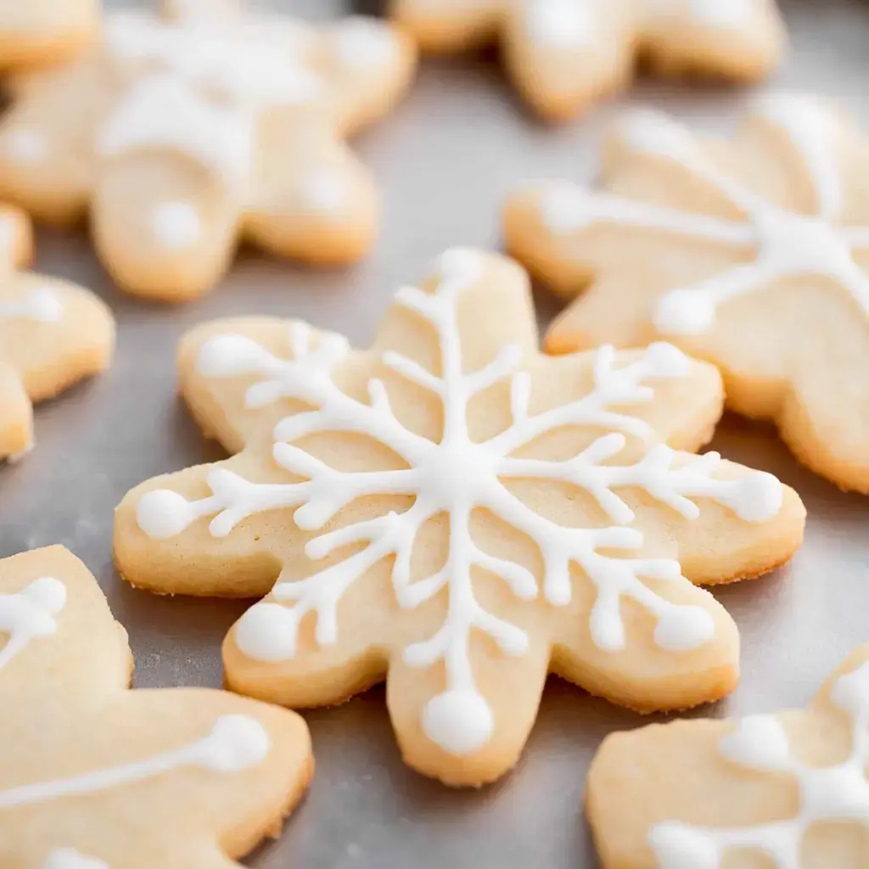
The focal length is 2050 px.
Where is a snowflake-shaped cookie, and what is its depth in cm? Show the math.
Location: (459, 515)
Endpoints: (136, 490), (787, 557)
Apparent size = sqrt((787 - 136)**2 + (557 - 490)**2) = 654 px
True size ~ 7.8 cm
Depth = focal length * true size / apparent size = 2050 * 7.8 / 654 = 24.4 cm
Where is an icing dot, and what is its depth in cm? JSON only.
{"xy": [757, 743], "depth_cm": 22.6}
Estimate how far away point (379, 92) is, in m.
0.30
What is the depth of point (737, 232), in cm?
27.4
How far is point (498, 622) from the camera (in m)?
0.23
